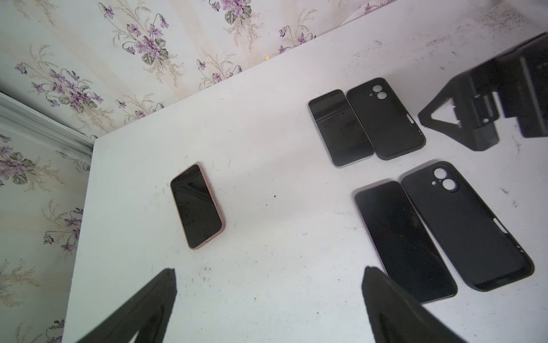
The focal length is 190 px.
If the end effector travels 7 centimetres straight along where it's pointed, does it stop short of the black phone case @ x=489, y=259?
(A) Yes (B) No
(A)
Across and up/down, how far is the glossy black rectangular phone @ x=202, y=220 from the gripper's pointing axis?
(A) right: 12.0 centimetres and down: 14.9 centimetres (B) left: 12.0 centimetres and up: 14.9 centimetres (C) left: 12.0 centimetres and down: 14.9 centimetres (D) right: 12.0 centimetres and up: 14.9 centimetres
(C)
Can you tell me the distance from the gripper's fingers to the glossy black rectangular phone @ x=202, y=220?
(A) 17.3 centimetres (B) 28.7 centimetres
(B)
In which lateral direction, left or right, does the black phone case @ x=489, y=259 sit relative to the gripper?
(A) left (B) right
(B)
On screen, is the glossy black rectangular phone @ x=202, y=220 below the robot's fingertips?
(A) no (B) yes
(A)
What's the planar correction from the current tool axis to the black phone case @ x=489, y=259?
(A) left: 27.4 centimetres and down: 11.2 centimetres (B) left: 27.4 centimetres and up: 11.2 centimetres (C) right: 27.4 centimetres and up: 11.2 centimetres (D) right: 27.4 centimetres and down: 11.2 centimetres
(D)
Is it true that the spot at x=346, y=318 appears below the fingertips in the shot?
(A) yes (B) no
(A)
